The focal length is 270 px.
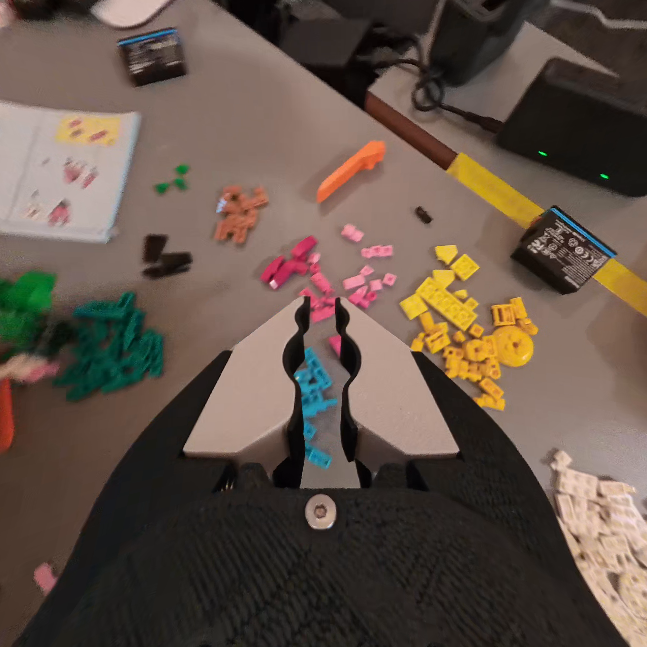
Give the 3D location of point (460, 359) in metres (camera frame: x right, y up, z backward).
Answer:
(0.104, -0.027, -0.206)

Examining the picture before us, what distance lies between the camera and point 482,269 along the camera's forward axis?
0.222m

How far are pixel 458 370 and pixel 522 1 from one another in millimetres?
256

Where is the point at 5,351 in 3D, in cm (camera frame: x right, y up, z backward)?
(-20.4, -1.8, -17.4)

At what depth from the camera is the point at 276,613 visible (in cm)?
3.9

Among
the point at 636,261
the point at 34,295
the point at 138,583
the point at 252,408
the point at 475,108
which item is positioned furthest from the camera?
the point at 475,108

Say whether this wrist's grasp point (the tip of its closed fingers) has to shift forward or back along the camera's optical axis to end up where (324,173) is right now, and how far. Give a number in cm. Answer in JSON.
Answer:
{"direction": "forward", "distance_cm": 8.9}

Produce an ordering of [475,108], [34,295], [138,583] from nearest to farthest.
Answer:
[138,583] → [34,295] → [475,108]

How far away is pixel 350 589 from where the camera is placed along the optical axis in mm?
41

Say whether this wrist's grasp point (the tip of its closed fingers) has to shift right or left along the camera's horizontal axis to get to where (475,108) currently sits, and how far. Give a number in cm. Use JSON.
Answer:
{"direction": "right", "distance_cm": 13.9}

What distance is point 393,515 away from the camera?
0.050m

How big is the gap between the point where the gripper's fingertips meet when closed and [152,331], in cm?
15.5

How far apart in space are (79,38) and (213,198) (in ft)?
0.774

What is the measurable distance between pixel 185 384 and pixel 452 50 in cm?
35.6

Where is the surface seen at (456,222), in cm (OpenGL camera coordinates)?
(11.2, 8.6, -23.0)

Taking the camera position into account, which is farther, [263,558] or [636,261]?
[636,261]

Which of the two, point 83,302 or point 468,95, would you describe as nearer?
point 83,302

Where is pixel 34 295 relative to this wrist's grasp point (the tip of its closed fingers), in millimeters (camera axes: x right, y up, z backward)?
(-192, 5, -27)

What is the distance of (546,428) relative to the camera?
0.199m

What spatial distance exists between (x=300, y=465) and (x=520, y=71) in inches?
15.66

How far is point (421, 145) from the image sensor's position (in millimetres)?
257

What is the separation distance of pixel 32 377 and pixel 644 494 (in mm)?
416

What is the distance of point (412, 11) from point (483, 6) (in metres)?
0.083

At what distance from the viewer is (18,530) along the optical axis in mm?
200

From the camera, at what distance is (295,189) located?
24.0 centimetres

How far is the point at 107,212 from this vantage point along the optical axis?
24.0 cm

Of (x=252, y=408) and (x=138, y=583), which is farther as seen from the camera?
(x=252, y=408)
